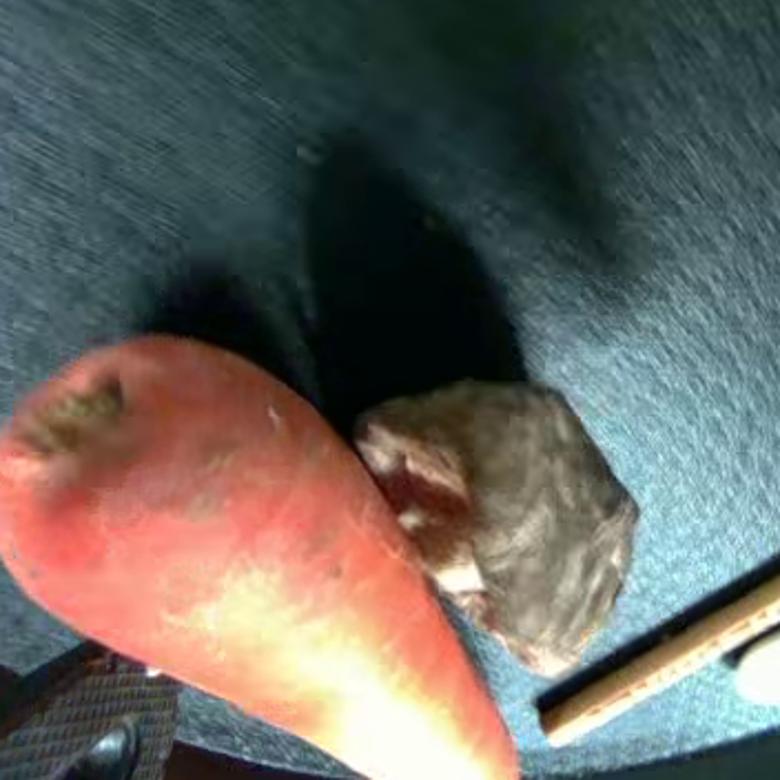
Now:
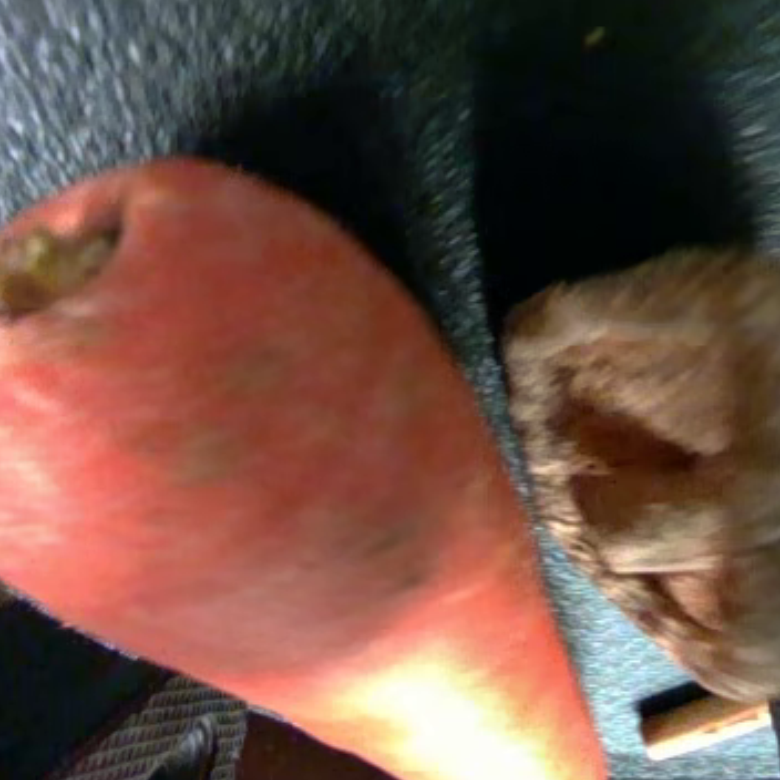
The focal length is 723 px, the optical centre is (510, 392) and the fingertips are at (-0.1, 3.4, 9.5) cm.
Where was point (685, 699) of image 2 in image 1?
[573, 690]
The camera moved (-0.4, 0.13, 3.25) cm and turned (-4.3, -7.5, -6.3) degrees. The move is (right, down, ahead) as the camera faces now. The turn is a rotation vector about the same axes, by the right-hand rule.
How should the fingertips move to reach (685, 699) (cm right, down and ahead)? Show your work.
Same point in image 1: (573, 690)
Lens distortion: small
Corrected for the turn = (573, 690) rotated by (4.3, 7.5, 6.3) degrees = (637, 643)
Parallax in y = 643 − 699 = -56 px
Pixels from centre = 643 − 392 = 251 px
Depth = (focal length × move down − pixels from centre × move ahead) ÷ parallax = (723 × 0.13 − 251 × 3.25) ÷ (-56) = (93.99 − 815.75) ÷ (-56) = -721.76 ÷ (-56) = 12.9 cm
Right of the camera = (x − centre x) × depth ÷ focal length = (685 − 510) × 12.9 ÷ 723 = 3.1 cm
Down from the camera = (y − centre y) × depth ÷ focal length = (699 − 392) × 12.9 ÷ 723 = 5.5 cm
From the fingertips = (right, down, depth) − fingertips = (3.1, 5.5, 12.9) − (-0.1, 3.4, 9.5) = (3.2, 2.1, 3.4) cm
Would the fingertips close on that exact spot? no
